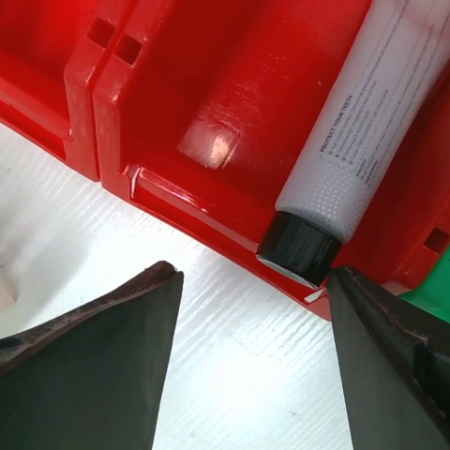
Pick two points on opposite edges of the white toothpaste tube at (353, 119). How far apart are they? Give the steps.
Physical size ~ 2.9 cm
Edges: (325, 103), (398, 145)
Size in the image = sqrt((398 - 325)**2 + (145 - 103)**2) = 84 px
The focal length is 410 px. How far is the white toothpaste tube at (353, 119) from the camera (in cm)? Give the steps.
Distance from the camera = focal length * physical size / size in the image = 410 * 2.9 / 84 = 14.2 cm
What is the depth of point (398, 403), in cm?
8.0
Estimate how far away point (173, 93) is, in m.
0.161
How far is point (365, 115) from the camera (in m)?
0.136
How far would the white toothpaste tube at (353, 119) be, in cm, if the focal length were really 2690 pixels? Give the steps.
Distance from the camera = focal length * physical size / size in the image = 2690 * 2.9 / 84 = 92.9 cm
